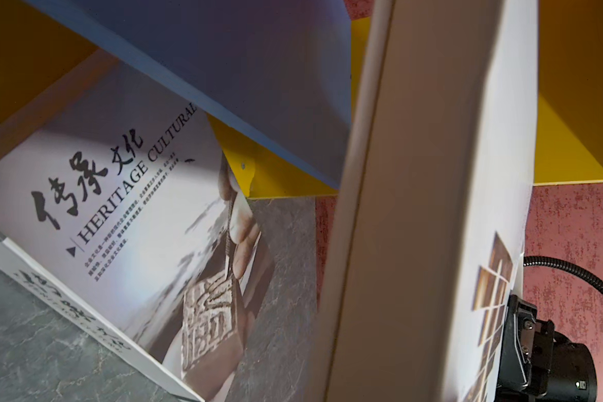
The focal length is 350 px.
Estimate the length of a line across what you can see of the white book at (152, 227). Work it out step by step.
Real size: about 27.1 cm
Edge pixels: (6, 120), (260, 305)
Size in pixels = sqrt((260 - 6)^2 + (305 - 120)^2) = 314 px
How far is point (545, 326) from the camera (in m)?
0.305
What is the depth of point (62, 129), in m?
0.188
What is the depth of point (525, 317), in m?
0.281
